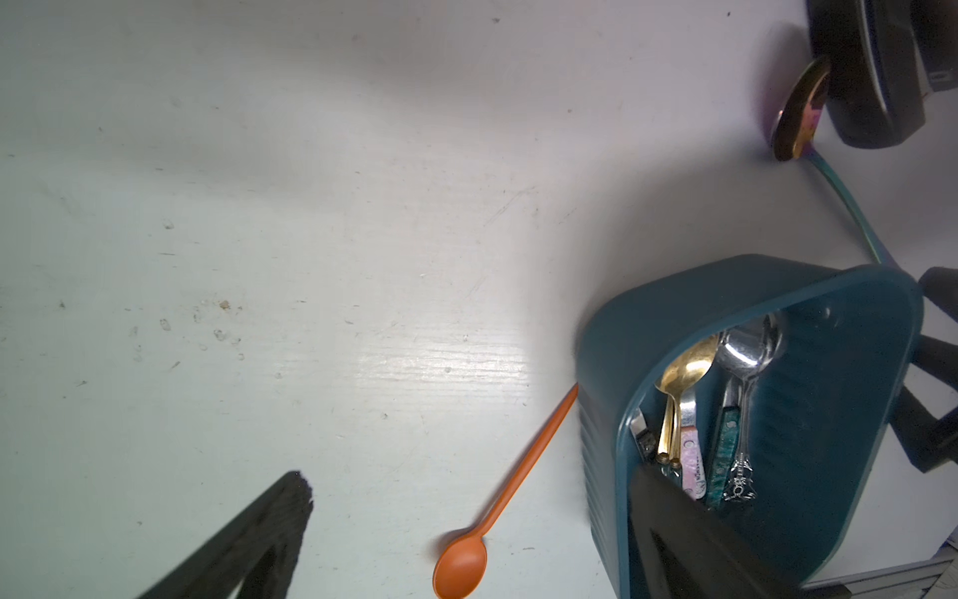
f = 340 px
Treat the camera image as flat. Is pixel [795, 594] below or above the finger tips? below
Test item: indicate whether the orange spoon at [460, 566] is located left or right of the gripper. left
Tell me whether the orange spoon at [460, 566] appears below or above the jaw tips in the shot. below
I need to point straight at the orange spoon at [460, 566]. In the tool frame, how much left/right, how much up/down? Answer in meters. 0.011 meters to the left, 0.190 meters down
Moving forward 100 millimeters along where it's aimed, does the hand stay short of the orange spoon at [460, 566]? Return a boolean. false
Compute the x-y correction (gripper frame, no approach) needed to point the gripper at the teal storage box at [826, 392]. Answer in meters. 0.237 meters to the right, 0.068 meters down
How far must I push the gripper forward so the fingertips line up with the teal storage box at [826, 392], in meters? 0.112 meters
